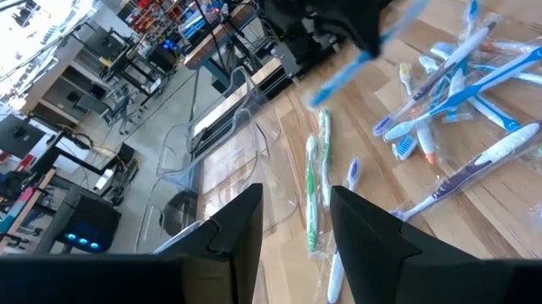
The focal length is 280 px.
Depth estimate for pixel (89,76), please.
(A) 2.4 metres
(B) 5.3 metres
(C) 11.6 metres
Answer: B
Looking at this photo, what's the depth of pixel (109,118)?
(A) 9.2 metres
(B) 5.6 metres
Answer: B
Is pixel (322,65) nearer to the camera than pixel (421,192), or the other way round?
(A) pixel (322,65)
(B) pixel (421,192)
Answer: B
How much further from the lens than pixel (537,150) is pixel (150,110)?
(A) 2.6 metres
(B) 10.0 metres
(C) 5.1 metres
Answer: C
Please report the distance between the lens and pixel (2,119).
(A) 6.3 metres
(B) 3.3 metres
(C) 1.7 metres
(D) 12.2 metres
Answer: B
